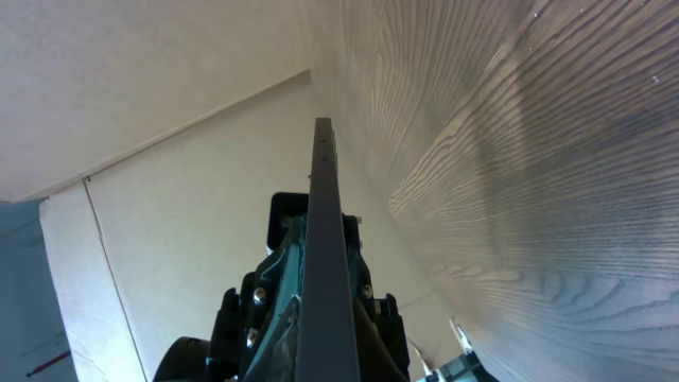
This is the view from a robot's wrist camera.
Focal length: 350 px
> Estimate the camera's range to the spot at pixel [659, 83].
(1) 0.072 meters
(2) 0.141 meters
(2) 0.141 meters
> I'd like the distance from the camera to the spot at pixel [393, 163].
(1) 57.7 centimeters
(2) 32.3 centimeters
(1) 57.7 centimeters
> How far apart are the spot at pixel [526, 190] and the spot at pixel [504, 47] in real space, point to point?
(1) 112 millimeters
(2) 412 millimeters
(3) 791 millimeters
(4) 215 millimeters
(1) 112 millimeters
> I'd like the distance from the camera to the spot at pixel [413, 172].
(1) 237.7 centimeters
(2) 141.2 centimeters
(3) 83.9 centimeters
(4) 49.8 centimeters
(4) 49.8 centimeters
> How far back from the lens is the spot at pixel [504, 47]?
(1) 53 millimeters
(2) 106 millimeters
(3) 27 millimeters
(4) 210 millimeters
(4) 210 millimeters
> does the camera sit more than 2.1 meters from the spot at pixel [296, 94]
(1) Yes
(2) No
(2) No
